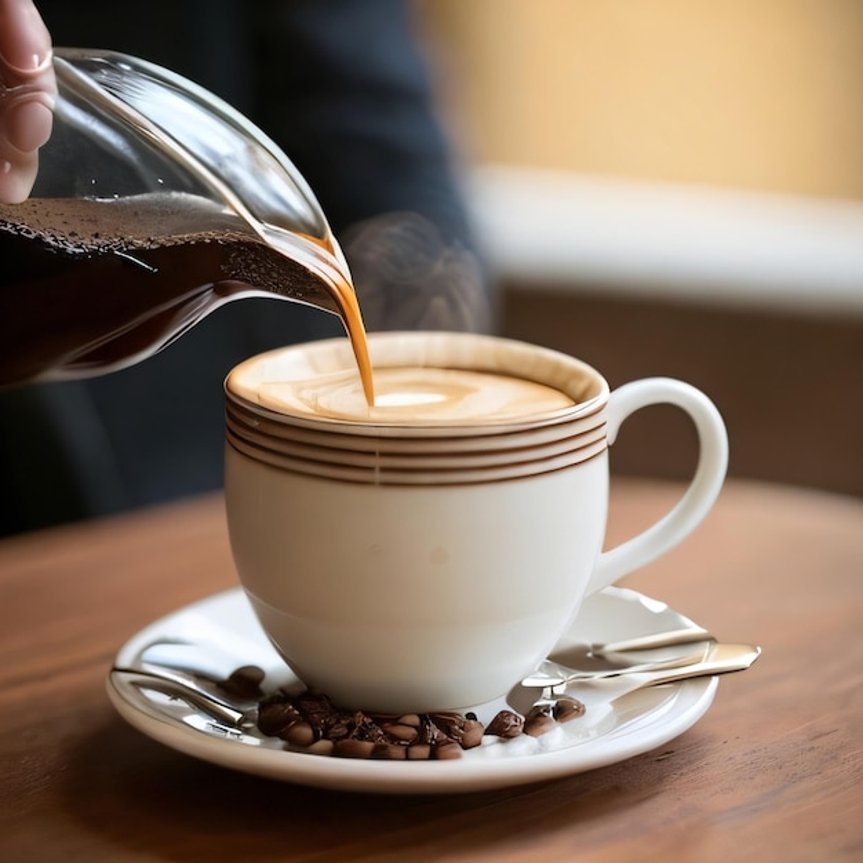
Is the cup rim or the white saucer the nearer one? Answer in a sentence.

Comparing how far the cup rim and the white saucer are from the camera, the nearer is the white saucer.

So how long's the white saucer? Round it. Answer in a sentence.

The length of the white saucer is about 14 centimeters.

How wide does the white ceramic cup measure? Round it. Answer in a sentence.

The real-world width of the white ceramic cup is close to 9 centimeters.

Estimate the actual length of the cup rim. Round it. Answer in a sentence.

At its longest, the cup rim measures roughly 10 centimeters.

Give me the direct distance from the white ceramic cup at [433, 520] to the white saucer at [476, 765]. Round it. Answer in a sentence.

The white ceramic cup at [433, 520] and the white saucer at [476, 765] sit about 6 centimeters from each other.

